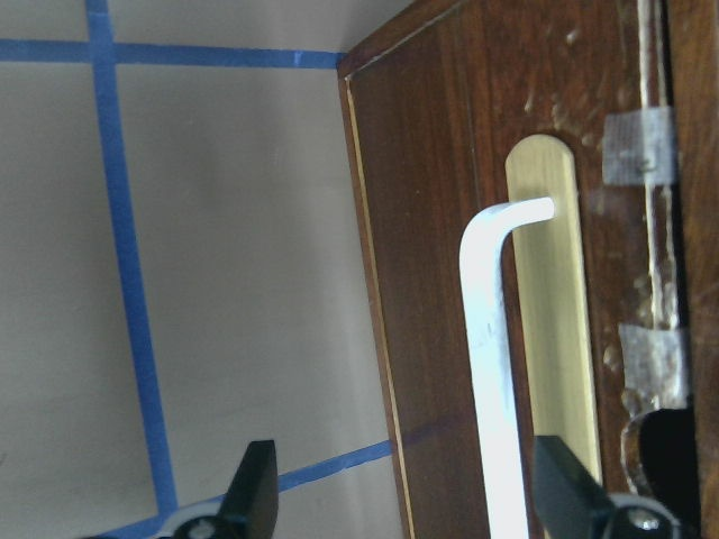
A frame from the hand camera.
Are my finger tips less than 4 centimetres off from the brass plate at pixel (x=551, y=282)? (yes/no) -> No.
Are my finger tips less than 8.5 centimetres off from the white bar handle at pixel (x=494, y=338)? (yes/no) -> Yes.
